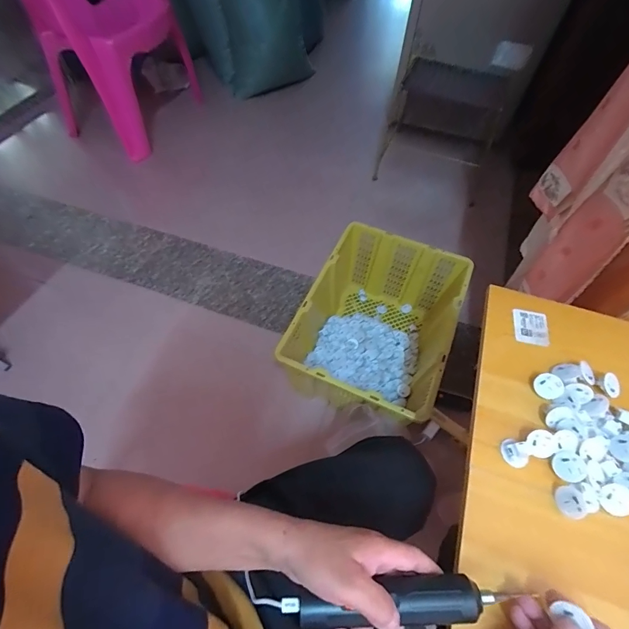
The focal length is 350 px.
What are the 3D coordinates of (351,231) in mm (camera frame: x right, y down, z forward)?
(106, -239, 1019)

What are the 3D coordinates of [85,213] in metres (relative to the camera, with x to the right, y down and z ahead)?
(-0.841, -0.373, 1.296)

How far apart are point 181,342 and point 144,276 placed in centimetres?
26.5

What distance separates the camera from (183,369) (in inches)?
42.40

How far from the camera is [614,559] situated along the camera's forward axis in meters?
0.381

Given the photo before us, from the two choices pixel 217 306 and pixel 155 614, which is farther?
pixel 217 306

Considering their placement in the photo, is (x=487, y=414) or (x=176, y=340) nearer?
(x=487, y=414)

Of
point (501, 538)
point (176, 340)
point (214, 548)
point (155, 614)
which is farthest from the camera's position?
point (176, 340)

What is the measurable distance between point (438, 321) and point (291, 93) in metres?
1.353

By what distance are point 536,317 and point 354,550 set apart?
0.435 m

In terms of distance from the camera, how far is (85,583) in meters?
0.235

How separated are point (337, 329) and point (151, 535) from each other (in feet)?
2.458

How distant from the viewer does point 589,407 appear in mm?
456

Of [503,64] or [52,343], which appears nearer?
[52,343]

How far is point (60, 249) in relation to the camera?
1232 millimetres

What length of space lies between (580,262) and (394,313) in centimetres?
54.8

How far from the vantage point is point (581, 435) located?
0.428 metres

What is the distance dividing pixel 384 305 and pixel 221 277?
0.555 meters

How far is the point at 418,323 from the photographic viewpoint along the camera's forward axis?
1.112m

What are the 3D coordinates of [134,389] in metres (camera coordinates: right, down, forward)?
(-0.548, 0.227, 1.076)

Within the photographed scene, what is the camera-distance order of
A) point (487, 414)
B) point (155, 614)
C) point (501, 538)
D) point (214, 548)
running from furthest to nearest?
point (487, 414) > point (501, 538) > point (214, 548) > point (155, 614)

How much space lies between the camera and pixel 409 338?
1070 mm

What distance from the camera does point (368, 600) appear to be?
288mm
